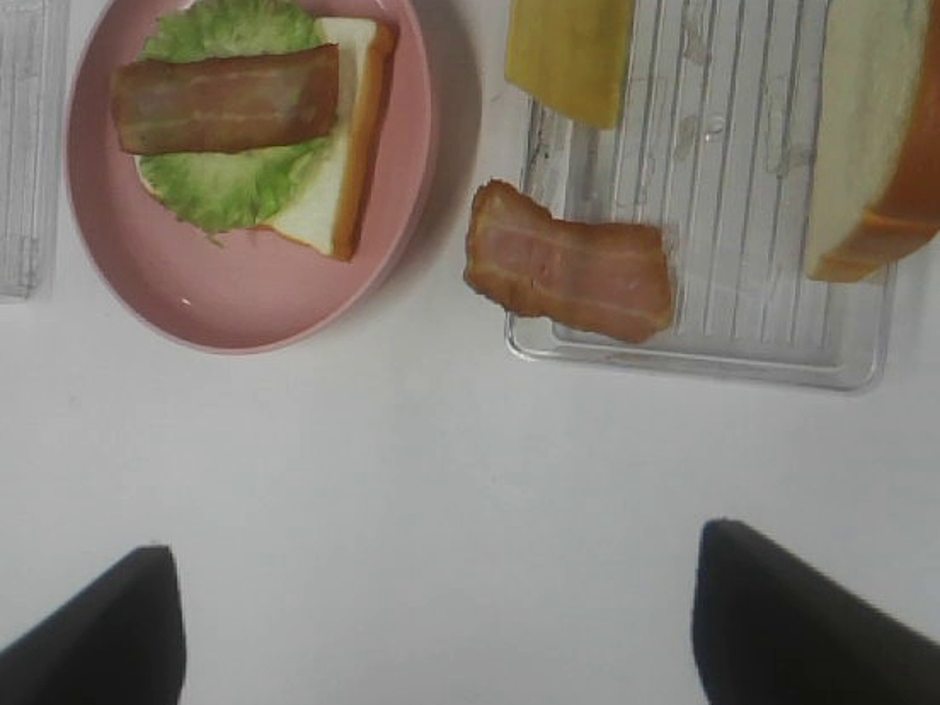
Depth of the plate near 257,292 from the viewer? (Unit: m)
0.430 meters
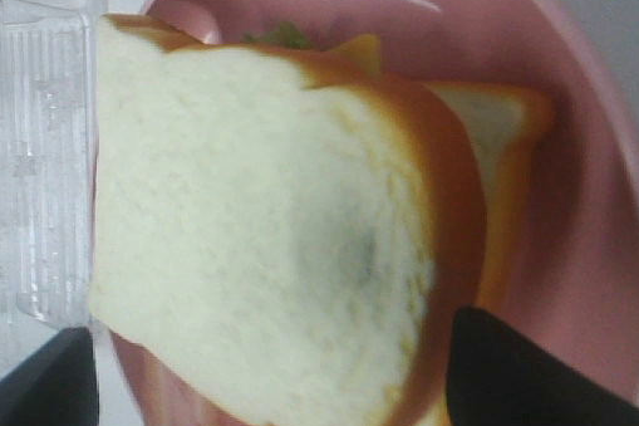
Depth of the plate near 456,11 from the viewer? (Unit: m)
0.164 meters
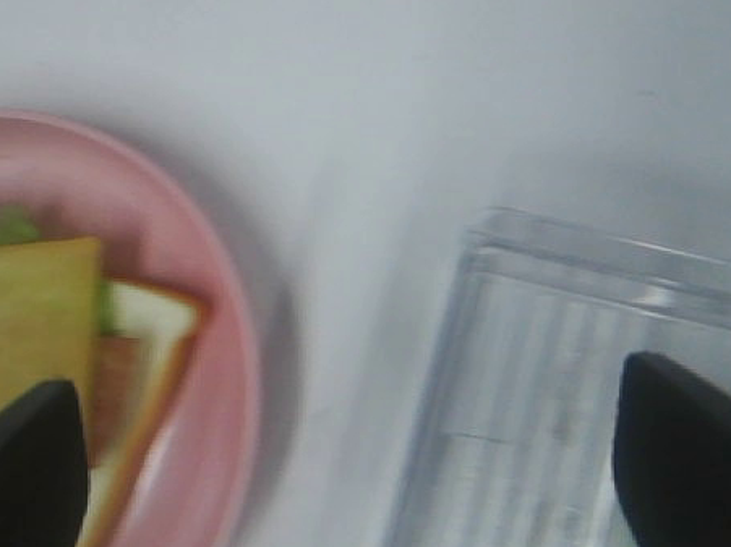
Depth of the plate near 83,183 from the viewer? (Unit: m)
0.298 meters
